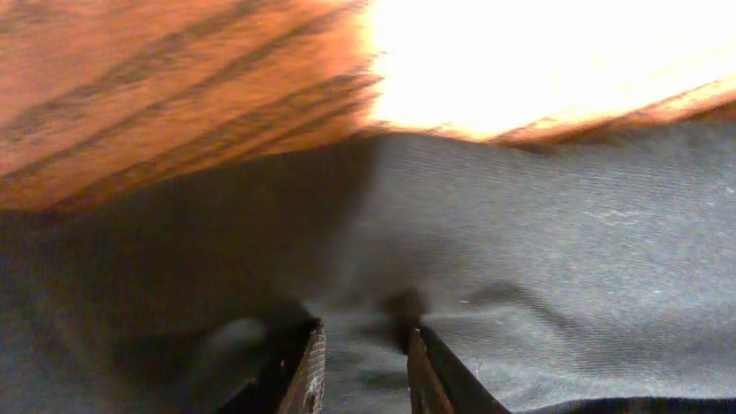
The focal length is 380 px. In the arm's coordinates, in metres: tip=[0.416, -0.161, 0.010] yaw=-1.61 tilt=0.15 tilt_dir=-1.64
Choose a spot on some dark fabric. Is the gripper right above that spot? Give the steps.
Dark fabric: at (558, 247)
Where the gripper would land: (364, 332)
Offset right in the picture ≈ 0.049 m
Offset up in the picture ≈ 0.022 m
Picture right, in the arm's axes = (cos(yaw), sin(yaw)) = (cos(-1.61), sin(-1.61)) = (-0.039, -0.999)
Picture up, in the arm's axes = (-sin(yaw), cos(yaw)) = (0.999, -0.039)
Move = offset right × picture right + offset up × picture up = 0.049 × (-0.039, -0.999) + 0.022 × (0.999, -0.039) = (0.020, -0.050) m
Target = tip + move = (0.416, -0.161) + (0.020, -0.050) = (0.436, -0.211) m
Length of the move = √(0.020² + (-0.050)²) = 0.054 m
Lined up (within 0.02 m)? 0.054 ≥ 0.02, so no
